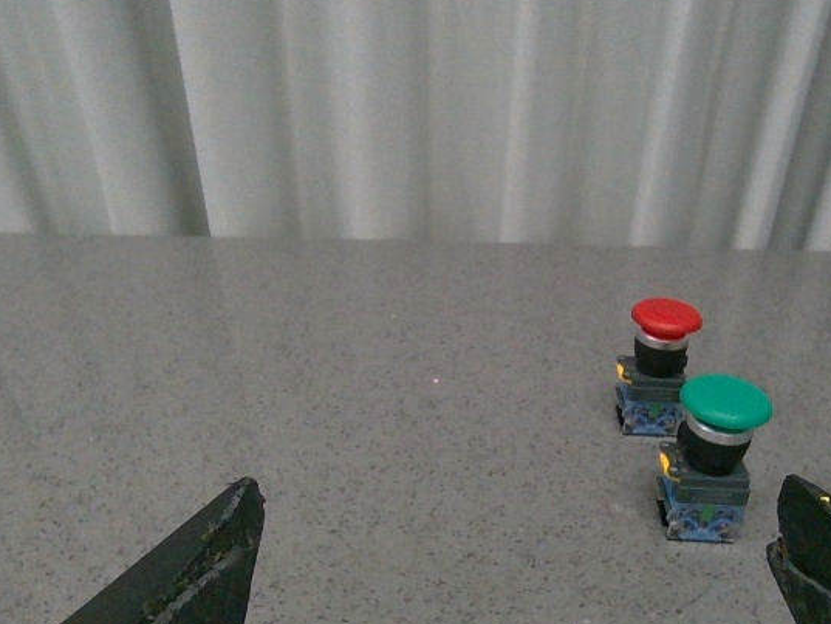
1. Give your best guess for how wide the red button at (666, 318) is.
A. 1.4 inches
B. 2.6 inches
A
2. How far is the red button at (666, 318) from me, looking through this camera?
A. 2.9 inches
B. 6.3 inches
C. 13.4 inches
C
